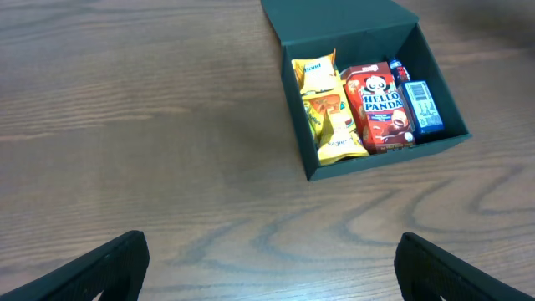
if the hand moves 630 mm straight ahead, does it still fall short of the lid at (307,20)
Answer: no
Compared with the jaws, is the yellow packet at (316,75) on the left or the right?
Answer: right
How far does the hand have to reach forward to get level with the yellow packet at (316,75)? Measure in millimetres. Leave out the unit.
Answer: 311
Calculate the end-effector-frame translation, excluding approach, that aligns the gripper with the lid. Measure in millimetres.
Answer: 56 right; 69 up
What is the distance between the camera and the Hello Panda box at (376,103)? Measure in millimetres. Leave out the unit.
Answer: 374
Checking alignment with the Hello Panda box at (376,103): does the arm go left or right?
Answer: right
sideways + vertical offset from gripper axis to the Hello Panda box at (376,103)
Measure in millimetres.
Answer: 148 right; 34 down
